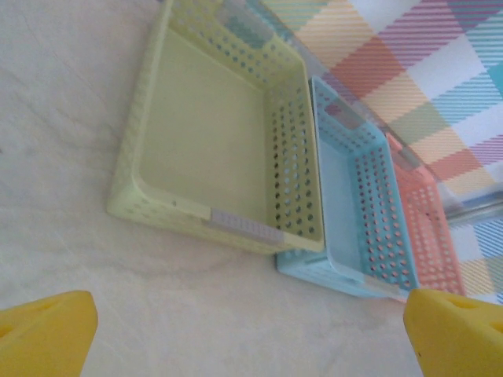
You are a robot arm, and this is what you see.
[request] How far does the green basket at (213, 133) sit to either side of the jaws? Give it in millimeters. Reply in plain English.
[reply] Measured sideways from the fingers, the position of the green basket is 42 millimetres left.
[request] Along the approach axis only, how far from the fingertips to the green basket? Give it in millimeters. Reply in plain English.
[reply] Measured along the approach axis, the fingertips are short of the green basket by 306 millimetres.
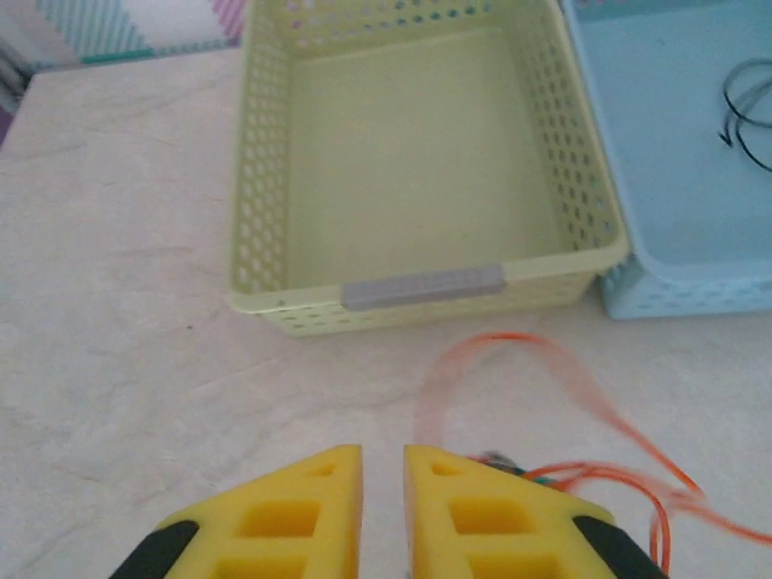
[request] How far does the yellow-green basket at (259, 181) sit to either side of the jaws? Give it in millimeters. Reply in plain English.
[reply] Measured sideways from the fingers, the position of the yellow-green basket is 79 millimetres left.
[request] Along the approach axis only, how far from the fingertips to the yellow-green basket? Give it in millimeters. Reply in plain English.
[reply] Measured along the approach axis, the fingertips are short of the yellow-green basket by 244 millimetres.
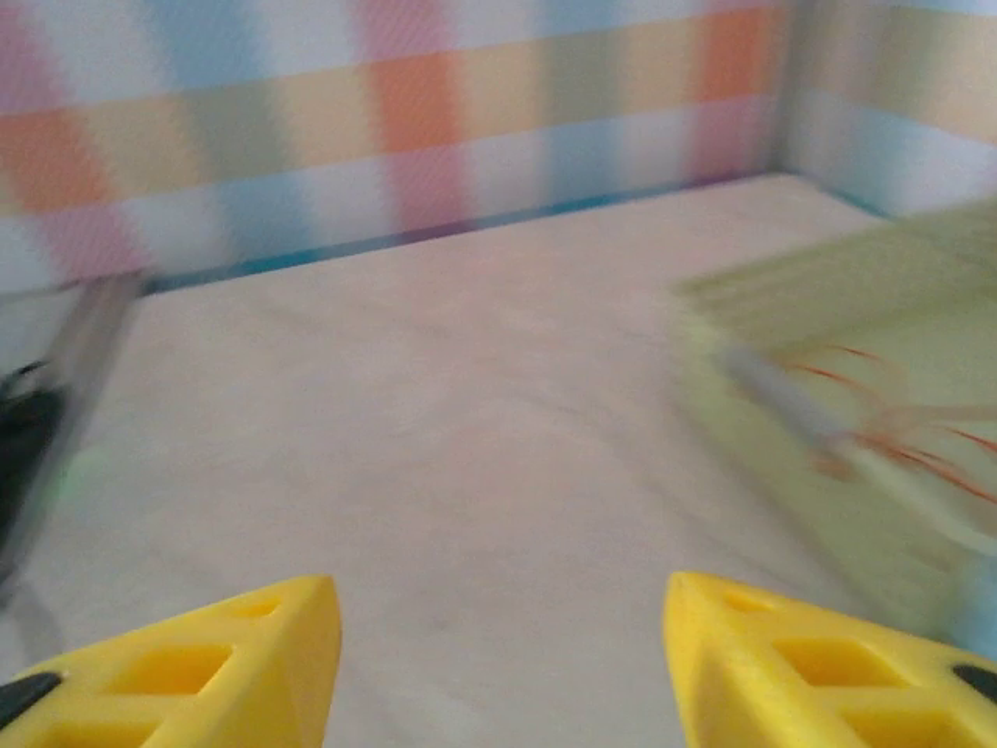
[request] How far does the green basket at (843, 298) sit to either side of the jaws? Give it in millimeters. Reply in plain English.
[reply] Measured sideways from the fingers, the position of the green basket at (843, 298) is 233 millimetres right.
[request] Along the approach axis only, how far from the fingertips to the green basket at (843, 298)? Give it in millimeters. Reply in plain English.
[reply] Measured along the approach axis, the fingertips are short of the green basket at (843, 298) by 321 millimetres.
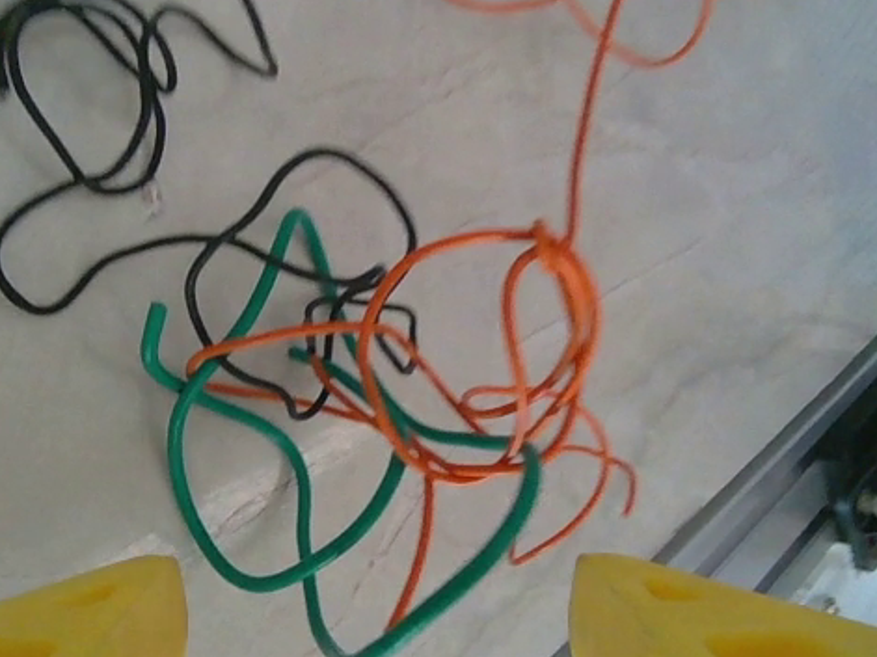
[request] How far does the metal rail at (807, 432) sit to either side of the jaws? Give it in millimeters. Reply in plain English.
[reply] Measured sideways from the fingers, the position of the metal rail at (807, 432) is 188 millimetres right.
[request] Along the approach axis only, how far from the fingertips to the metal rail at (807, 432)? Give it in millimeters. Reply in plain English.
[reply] Measured along the approach axis, the fingertips are short of the metal rail at (807, 432) by 191 millimetres.
